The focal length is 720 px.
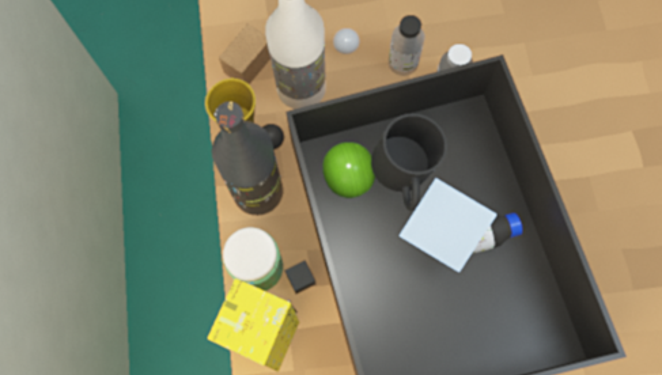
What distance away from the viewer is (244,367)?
3.235ft

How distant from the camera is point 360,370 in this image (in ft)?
2.85

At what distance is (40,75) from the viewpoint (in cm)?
132.3

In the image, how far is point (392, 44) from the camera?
3.410ft

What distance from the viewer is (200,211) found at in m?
1.81

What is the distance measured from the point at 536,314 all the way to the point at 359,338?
0.774 feet

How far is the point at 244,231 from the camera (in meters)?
0.93

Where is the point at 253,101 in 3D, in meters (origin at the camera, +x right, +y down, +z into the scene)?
(-0.110, -0.123, 1.009)

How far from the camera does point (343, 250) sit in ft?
3.37

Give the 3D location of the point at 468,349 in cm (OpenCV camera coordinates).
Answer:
(17.9, 21.4, 99.0)

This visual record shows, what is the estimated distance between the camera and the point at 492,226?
0.99 metres

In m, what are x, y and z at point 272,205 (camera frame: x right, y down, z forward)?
(-0.084, 0.026, 1.026)

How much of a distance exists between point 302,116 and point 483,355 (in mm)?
396

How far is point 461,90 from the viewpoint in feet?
3.44
